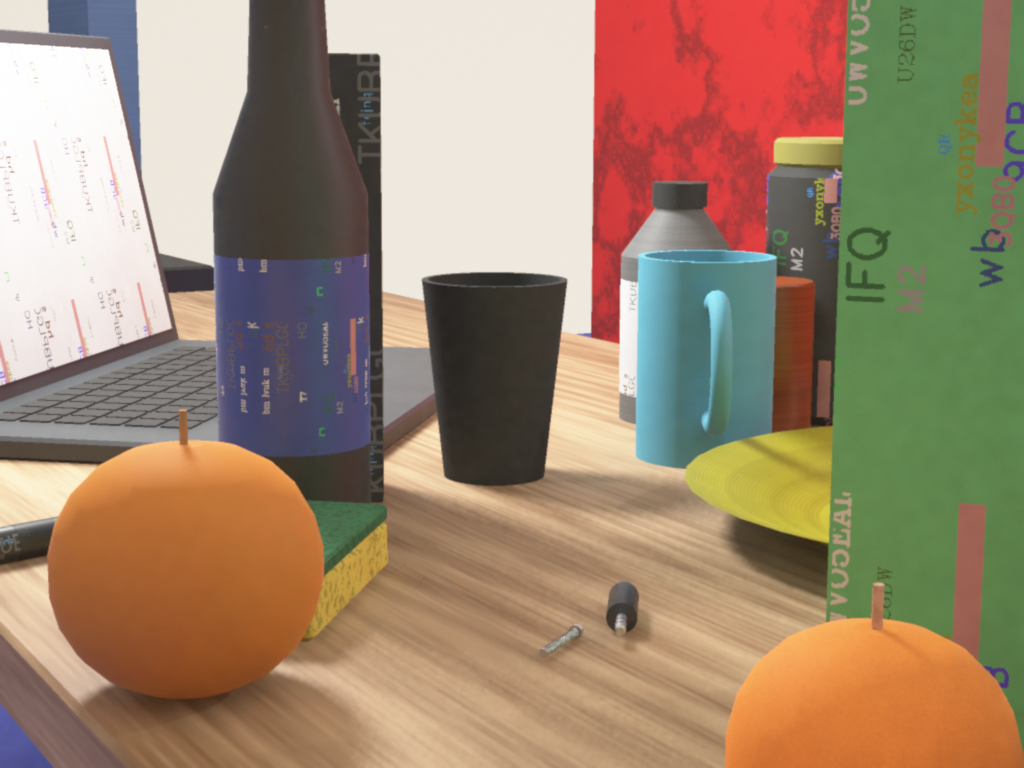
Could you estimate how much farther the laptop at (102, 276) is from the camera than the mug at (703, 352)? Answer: About 26.0 centimetres
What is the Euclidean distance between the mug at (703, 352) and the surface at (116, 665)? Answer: About 39.6 centimetres
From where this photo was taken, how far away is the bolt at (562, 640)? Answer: About 55.1 centimetres
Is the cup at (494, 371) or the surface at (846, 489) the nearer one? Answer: The surface at (846, 489)
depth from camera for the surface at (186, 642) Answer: About 47.3 centimetres
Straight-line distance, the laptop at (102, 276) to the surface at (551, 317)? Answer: About 40.3 centimetres
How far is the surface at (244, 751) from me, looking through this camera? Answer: About 46.4 centimetres
